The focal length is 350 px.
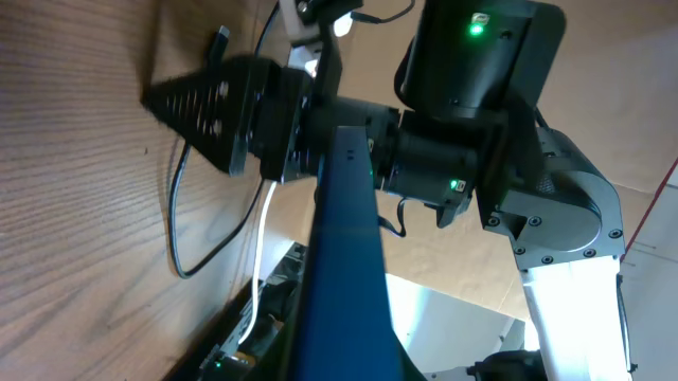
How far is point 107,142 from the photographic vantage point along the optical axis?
0.20m

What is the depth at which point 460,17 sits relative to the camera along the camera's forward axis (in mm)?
164

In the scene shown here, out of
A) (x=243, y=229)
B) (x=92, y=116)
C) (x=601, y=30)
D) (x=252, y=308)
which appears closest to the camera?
(x=92, y=116)

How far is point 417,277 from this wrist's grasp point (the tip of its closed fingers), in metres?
0.90

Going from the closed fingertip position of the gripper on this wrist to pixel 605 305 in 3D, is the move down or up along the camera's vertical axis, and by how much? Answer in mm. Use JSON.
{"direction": "down", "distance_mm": 42}

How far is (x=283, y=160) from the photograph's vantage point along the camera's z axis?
0.625 ft

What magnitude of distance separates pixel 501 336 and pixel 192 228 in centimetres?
384.8

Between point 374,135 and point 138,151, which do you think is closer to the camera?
point 374,135

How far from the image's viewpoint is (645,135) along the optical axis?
0.75 meters

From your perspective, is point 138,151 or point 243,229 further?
point 243,229

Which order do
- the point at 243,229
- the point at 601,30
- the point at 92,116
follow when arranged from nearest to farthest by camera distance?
the point at 92,116 → the point at 243,229 → the point at 601,30

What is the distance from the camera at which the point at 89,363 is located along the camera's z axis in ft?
0.80

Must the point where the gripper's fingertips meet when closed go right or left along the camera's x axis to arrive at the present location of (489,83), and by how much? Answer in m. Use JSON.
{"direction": "right", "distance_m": 0.078}

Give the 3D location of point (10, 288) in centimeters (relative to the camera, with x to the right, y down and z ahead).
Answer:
(-16.1, 4.7, 16.6)

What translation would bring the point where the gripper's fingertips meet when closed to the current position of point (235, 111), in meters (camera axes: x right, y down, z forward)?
(-0.055, -0.076, 0.088)

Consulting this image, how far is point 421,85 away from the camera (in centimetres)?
18.8

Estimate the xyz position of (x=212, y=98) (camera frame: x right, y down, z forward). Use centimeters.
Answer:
(-7.2, -5.1, 19.1)

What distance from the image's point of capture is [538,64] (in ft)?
0.57

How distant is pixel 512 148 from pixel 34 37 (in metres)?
0.23

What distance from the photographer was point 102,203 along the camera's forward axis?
207 millimetres

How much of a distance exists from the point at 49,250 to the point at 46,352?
0.07 meters

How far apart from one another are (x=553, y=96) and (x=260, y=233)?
0.71 m

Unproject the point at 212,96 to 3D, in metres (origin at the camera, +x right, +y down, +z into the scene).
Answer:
(-0.072, -0.053, 0.191)

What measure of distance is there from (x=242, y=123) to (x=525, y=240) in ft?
0.55

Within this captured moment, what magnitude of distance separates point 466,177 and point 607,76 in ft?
2.55

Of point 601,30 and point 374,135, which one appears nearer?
point 374,135

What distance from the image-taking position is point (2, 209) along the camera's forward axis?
0.15 metres
